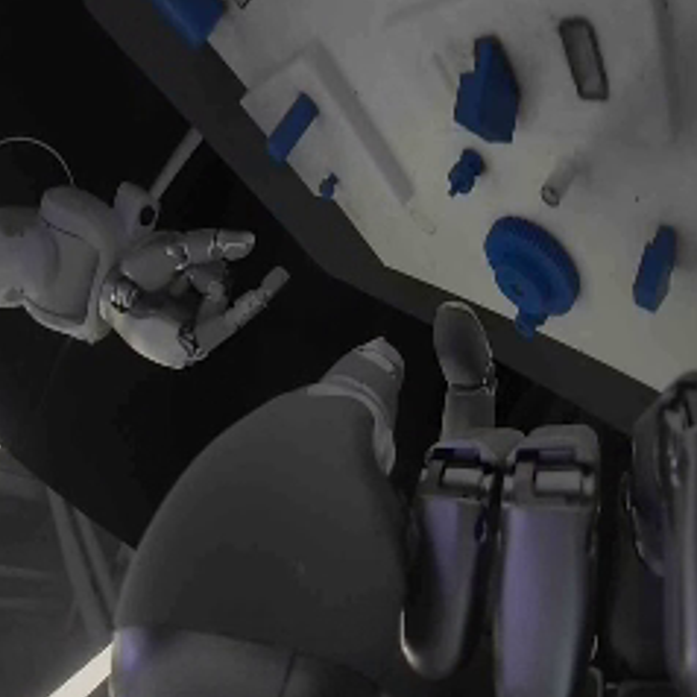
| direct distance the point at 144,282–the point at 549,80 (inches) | 12.8 |
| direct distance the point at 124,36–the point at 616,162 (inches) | 25.1 |
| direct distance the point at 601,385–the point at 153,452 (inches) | 52.6 |
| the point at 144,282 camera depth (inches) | 12.9 |
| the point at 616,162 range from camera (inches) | 5.0 |
